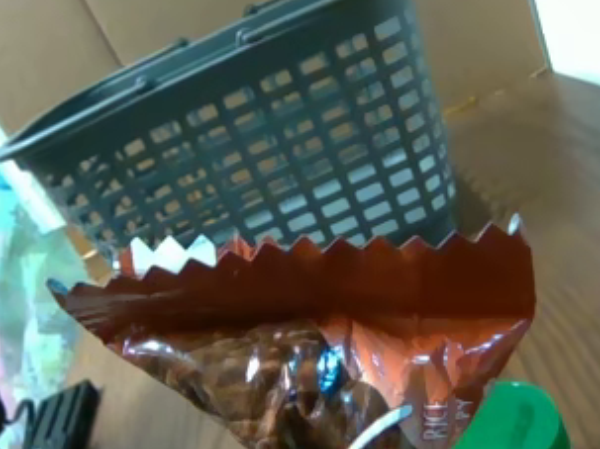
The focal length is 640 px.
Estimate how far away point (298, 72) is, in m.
0.55
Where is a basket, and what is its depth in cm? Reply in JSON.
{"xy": [262, 135], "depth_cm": 57.6}
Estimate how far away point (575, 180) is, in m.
0.68
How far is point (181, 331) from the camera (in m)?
0.09
